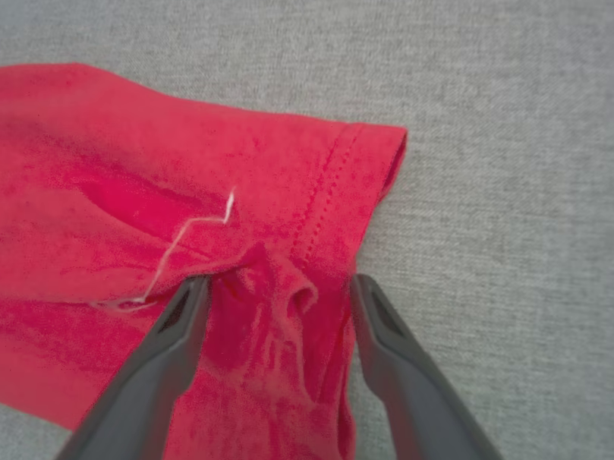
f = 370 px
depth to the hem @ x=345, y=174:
11 cm
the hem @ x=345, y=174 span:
4 cm
